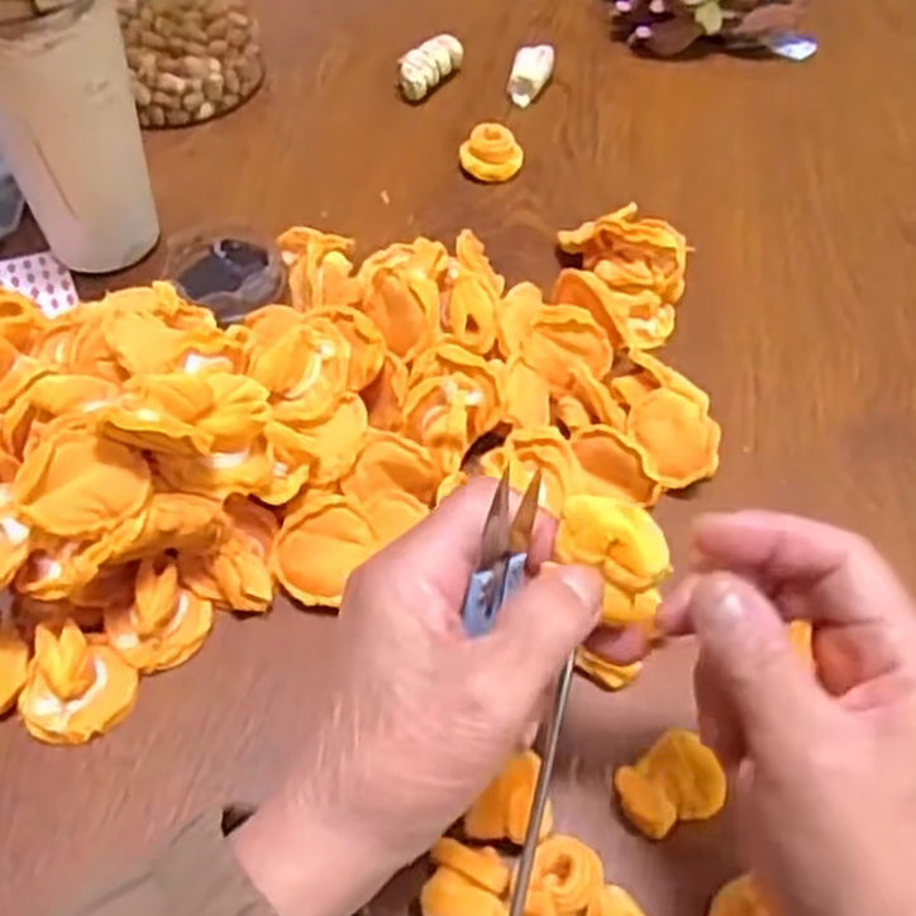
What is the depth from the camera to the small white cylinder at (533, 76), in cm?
68.0
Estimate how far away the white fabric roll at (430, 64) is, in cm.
68.6
